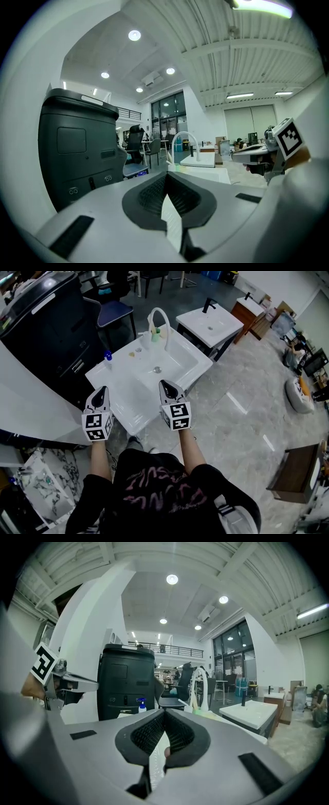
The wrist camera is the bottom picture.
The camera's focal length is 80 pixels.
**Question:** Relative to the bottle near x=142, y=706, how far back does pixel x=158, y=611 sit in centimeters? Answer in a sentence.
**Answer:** The distance from the camera to pixel x=158, y=611 minus the distance to the bottle near x=142, y=706 comes out to 415 centimeters.

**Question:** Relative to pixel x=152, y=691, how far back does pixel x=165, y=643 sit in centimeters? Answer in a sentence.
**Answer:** The distance from the camera to pixel x=165, y=643 minus the distance to pixel x=152, y=691 comes out to 591 centimeters.

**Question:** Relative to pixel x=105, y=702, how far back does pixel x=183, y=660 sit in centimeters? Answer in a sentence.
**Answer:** The distance from the camera to pixel x=183, y=660 minus the distance to pixel x=105, y=702 comes out to 577 centimeters.

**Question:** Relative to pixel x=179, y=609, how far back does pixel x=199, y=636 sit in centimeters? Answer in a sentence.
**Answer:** The distance from the camera to pixel x=199, y=636 minus the distance to pixel x=179, y=609 comes out to 223 centimeters.

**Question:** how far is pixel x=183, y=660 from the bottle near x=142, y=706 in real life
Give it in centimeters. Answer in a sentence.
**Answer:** The bottle near x=142, y=706 and pixel x=183, y=660 sit about 627 centimeters from each other.

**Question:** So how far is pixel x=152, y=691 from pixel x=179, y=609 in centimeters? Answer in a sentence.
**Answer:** The vector from pixel x=152, y=691 to pixel x=179, y=609 has a length of 565 centimeters.

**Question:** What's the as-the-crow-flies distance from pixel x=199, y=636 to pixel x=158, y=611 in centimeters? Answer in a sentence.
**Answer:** The segment joining pixel x=199, y=636 and pixel x=158, y=611 has a length of 425 centimeters.

